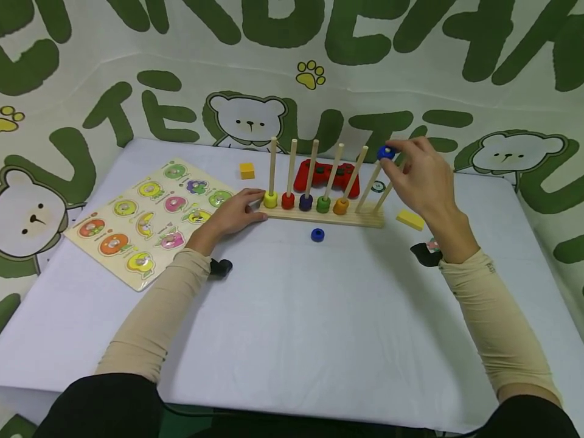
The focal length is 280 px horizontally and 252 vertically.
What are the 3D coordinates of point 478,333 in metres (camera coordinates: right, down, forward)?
(0.248, 0.168, 0.372)

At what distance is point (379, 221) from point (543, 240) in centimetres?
39.1

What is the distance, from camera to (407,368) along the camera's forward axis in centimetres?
46.4

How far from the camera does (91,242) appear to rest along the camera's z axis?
553 mm

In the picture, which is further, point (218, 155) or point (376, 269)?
point (218, 155)

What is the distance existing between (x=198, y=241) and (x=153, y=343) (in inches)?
7.08

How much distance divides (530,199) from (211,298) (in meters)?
0.79

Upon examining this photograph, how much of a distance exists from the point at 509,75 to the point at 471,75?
2.51 inches

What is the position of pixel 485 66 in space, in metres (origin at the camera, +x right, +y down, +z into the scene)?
(0.336, -0.293, 0.485)

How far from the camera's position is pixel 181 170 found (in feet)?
2.20

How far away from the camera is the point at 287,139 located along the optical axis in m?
0.70

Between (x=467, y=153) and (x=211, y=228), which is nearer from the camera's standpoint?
(x=211, y=228)

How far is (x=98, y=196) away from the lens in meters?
0.61

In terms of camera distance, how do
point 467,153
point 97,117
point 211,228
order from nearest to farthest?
1. point 211,228
2. point 97,117
3. point 467,153

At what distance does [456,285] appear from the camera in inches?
15.12

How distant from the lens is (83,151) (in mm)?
599

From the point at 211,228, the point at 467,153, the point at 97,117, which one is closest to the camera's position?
the point at 211,228

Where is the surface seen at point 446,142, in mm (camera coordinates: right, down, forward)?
(366, -200, 661)

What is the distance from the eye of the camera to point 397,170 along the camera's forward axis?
411 mm

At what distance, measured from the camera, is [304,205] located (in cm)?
61.2

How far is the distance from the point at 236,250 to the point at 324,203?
21.1cm

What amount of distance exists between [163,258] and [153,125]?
0.39 m

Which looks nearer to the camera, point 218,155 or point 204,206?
point 204,206
